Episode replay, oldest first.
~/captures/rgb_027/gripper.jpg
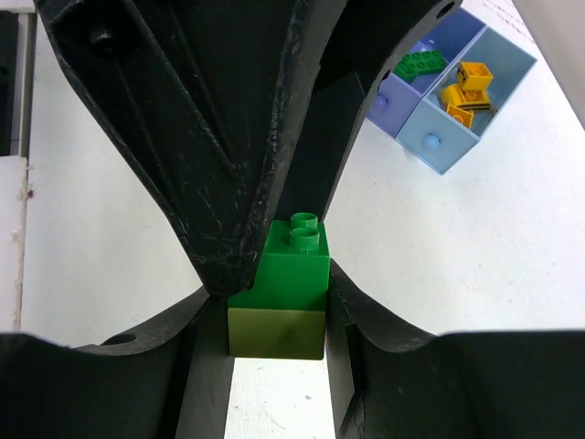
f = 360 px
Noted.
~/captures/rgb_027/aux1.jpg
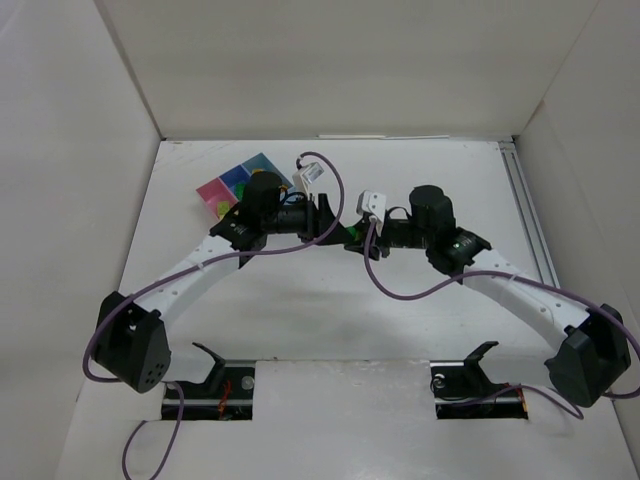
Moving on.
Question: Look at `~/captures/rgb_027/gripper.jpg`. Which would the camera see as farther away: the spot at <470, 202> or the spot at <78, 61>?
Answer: the spot at <470, 202>

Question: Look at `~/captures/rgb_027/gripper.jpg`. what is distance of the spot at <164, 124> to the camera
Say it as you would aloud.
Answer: three inches

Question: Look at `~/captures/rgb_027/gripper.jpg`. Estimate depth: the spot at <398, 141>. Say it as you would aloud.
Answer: seventeen inches

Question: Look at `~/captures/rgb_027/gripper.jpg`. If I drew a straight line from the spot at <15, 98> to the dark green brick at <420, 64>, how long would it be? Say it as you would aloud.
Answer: nineteen inches

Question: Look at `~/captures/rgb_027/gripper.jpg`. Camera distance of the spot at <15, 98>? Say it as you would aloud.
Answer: fifteen inches

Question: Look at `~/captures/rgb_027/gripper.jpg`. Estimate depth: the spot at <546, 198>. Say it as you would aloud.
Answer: eighteen inches

